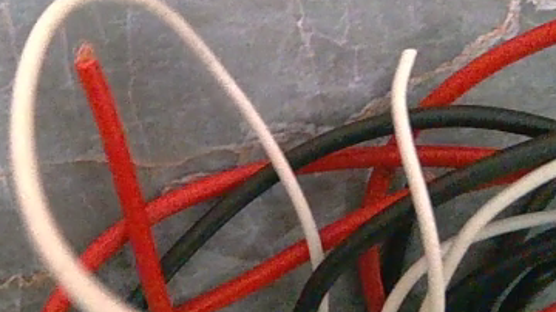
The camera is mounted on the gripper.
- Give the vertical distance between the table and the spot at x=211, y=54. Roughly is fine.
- 0 centimetres
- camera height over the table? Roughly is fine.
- 9 centimetres
